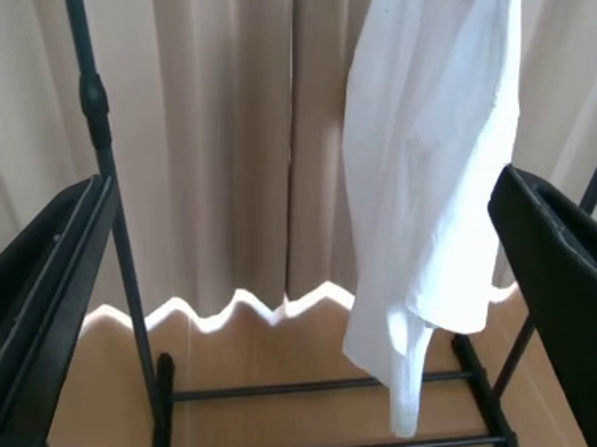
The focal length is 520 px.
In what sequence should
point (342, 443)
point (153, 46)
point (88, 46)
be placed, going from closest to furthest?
1. point (88, 46)
2. point (153, 46)
3. point (342, 443)

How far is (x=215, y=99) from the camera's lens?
1029mm

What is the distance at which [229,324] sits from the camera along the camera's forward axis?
1.38m

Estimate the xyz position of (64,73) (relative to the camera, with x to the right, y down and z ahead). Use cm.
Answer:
(-44.6, -28.5, 94.7)

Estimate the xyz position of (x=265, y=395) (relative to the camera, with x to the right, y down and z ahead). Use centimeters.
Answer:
(-8.1, 40.1, 122.1)

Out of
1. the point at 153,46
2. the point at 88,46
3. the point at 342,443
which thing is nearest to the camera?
the point at 88,46

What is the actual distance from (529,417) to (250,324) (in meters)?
0.69

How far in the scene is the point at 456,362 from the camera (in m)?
1.32

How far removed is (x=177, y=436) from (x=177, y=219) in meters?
0.49

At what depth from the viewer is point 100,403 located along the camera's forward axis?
3.916 feet

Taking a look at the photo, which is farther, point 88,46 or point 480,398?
point 480,398

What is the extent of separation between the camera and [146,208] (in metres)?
1.17

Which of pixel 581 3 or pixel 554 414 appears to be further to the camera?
pixel 554 414

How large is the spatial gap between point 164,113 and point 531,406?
1056 mm

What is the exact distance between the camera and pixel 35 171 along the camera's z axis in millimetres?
1070

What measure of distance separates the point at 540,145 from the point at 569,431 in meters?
0.65

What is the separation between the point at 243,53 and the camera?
98.6 centimetres

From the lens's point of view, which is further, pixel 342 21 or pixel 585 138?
pixel 585 138

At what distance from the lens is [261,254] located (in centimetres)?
130.2

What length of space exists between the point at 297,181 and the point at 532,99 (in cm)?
53.5

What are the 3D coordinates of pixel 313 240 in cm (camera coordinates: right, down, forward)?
(3.2, 3.9, 129.4)

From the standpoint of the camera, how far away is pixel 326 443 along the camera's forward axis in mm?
1140

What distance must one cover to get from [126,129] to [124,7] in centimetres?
24.6
